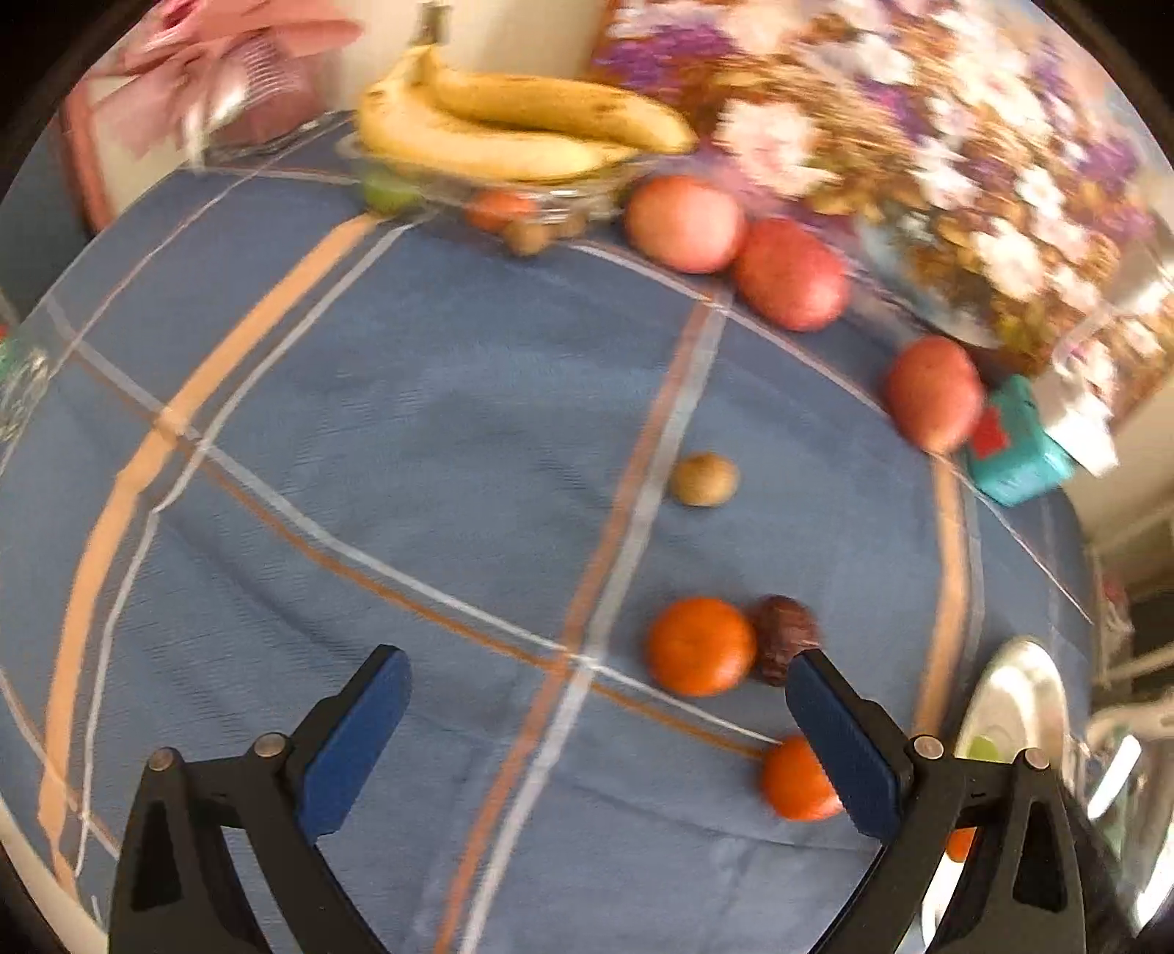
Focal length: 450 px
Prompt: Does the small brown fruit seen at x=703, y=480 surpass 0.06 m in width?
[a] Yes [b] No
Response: [b]

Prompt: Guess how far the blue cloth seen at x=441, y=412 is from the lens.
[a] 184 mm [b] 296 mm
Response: [a]

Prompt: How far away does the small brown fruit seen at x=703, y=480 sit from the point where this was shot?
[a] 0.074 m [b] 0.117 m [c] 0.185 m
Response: [c]

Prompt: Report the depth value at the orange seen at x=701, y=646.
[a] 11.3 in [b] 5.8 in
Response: [b]

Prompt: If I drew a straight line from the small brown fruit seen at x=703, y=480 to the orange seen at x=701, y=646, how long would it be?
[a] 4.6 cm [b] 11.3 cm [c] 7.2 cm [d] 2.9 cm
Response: [c]

